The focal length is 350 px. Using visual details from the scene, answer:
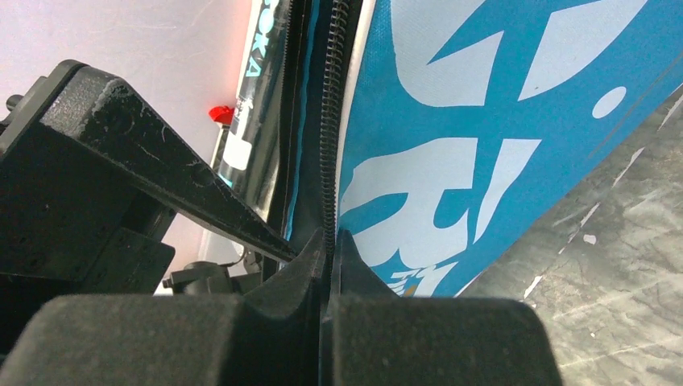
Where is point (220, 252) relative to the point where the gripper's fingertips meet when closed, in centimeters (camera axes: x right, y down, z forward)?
(-24.5, 10.2, 53.5)

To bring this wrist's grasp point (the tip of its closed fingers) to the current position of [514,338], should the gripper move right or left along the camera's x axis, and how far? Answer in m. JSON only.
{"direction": "right", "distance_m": 0.021}

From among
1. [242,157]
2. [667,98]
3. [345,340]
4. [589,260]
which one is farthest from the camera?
[242,157]

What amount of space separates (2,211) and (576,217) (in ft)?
0.910

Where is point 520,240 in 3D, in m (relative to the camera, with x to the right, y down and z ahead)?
(0.127, 0.036, 0.255)

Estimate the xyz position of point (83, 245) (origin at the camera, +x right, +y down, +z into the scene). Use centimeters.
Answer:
(-9.1, 1.9, 11.9)

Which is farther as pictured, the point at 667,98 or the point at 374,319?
the point at 667,98

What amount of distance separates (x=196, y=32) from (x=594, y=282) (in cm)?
58.7

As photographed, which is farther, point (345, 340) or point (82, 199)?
point (82, 199)

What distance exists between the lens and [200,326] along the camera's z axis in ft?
0.105

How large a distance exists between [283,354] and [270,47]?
43.4 centimetres

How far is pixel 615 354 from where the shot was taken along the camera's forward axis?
0.211 metres

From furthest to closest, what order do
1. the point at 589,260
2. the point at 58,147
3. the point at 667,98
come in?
the point at 589,260 → the point at 667,98 → the point at 58,147

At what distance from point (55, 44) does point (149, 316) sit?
59.5cm

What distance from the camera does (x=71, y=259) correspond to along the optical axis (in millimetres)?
116

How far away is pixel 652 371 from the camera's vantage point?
0.651ft

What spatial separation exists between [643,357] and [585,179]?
0.108 meters

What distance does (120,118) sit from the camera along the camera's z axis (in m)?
0.101

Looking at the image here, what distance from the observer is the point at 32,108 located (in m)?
0.093

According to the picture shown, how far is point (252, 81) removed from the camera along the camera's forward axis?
0.451 m

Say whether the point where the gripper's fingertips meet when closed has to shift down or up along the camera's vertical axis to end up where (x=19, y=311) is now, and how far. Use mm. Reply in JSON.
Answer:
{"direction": "down", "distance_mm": 22}

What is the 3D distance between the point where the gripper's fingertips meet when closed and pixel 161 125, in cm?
7.7

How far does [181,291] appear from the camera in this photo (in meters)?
0.404

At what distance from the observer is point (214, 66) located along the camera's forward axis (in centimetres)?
57.8

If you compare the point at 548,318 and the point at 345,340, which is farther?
the point at 548,318

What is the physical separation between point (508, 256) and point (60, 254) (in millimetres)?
263

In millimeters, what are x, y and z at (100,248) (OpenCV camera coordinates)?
(-91, 21, 127)
